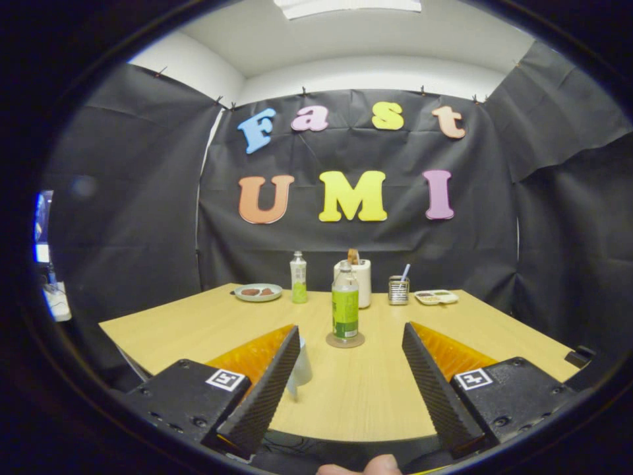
Along the viewing direction, how far away is the spot at (244, 135)?
1. 1.851 metres
2. 1.177 metres
3. 2.911 metres
Answer: 2. 1.177 metres
For this image, determine the depth of the metal holder at (398, 290).
1. 0.387 metres
2. 0.685 metres
Answer: 2. 0.685 metres
Is the small tray at (436, 297) at less than 1.6 metres from the camera?
1. No
2. Yes
Answer: 2. Yes
What's farther from the viewpoint: the wooden table at (354, 396) or the smaller green-labelled bottle at (299, 278)?
1. the wooden table
2. the smaller green-labelled bottle
Answer: 2. the smaller green-labelled bottle
